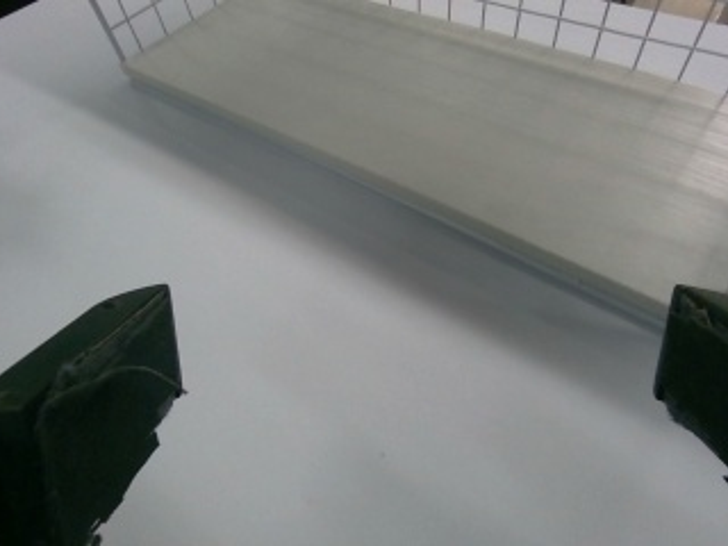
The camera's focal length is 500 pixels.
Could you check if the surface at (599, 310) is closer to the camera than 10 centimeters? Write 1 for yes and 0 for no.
0
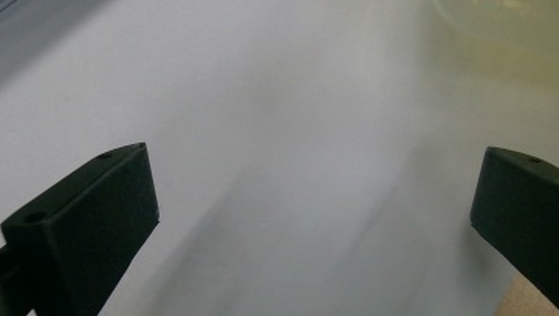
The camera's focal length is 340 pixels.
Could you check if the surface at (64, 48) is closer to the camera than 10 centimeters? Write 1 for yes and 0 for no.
0
